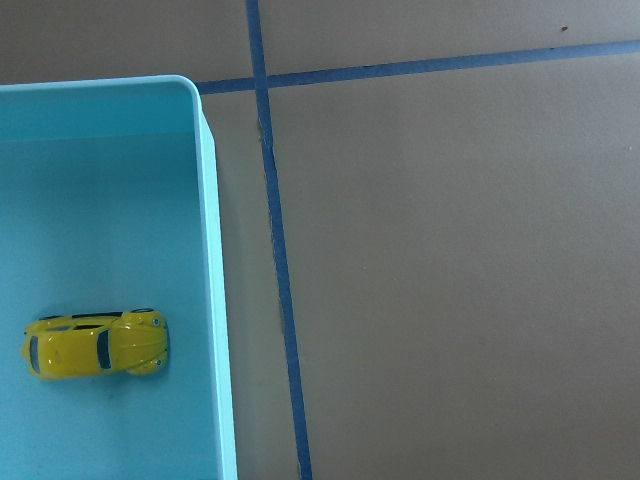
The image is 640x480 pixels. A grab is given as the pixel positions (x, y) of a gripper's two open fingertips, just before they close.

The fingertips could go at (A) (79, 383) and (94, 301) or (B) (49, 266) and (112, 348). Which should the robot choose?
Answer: A

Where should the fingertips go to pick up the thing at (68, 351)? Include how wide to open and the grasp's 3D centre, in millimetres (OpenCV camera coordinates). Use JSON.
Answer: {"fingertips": [[95, 302], [98, 382]], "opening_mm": 64, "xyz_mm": [-177, 82, 366]}

